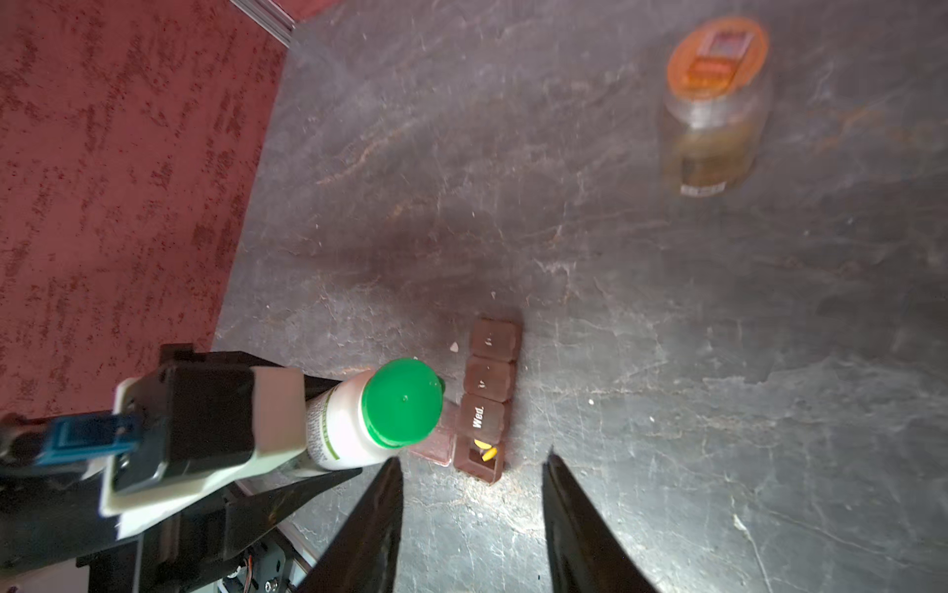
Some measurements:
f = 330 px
Question: Which of the two gets the smaller horizontal pixel coordinate, the white bottle located at x=353, y=426 or the orange-lidded jar located at x=712, y=107?
Answer: The white bottle.

Question: In the camera image, is it false that the white bottle located at x=353, y=426 isn't on the orange-lidded jar located at x=712, y=107's left?
Answer: Yes.

Question: Picture a shutter sliding up over the image from the bottom. Which gets covered first: the orange-lidded jar located at x=712, y=107 or the white bottle located at x=353, y=426?
Answer: The white bottle.

